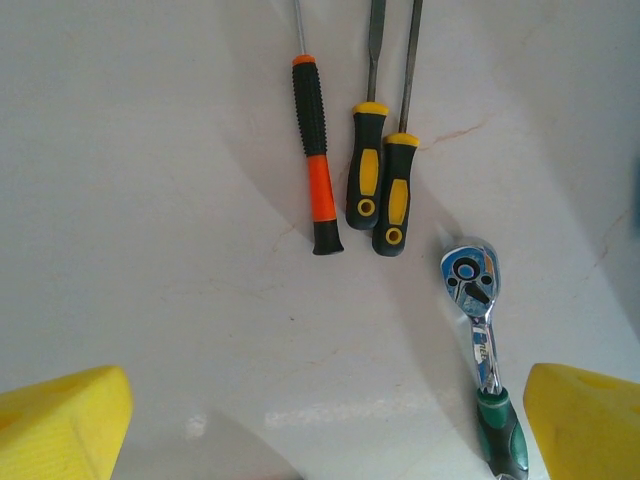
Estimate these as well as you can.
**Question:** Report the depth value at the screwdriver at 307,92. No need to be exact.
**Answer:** 7 in.

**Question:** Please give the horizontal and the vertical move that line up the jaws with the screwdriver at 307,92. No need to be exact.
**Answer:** Left 0 in, up 2 in.

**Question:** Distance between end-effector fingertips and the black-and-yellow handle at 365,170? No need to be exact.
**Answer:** 5 in.

